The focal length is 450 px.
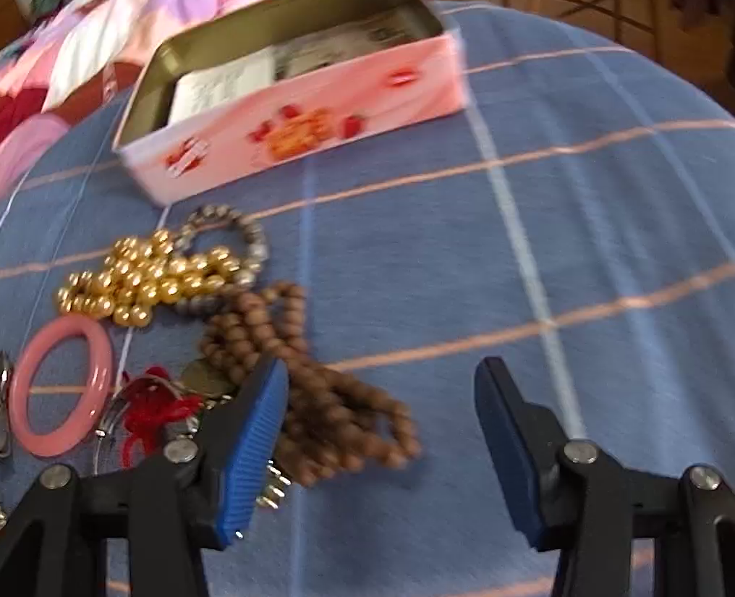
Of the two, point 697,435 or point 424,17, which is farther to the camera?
point 424,17

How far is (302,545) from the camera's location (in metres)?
0.129

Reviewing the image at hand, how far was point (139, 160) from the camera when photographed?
211 millimetres

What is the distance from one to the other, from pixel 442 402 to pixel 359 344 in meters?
0.039

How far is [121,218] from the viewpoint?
9.67 inches

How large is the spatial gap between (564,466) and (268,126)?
20.5cm

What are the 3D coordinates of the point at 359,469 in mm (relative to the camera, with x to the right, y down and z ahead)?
(-3, 57, 140)

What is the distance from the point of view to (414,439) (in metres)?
0.142

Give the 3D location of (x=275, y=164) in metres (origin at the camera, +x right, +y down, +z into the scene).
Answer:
(-0.052, -0.074, 0.235)

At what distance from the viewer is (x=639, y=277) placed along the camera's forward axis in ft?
0.493

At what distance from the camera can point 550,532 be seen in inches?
2.52

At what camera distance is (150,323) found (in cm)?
19.4

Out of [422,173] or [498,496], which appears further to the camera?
[422,173]

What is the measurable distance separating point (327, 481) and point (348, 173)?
148mm

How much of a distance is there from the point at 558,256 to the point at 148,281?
0.180 m

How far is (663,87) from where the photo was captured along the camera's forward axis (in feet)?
0.649

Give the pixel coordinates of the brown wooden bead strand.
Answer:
(309, 376)

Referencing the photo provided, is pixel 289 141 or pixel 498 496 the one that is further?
pixel 289 141
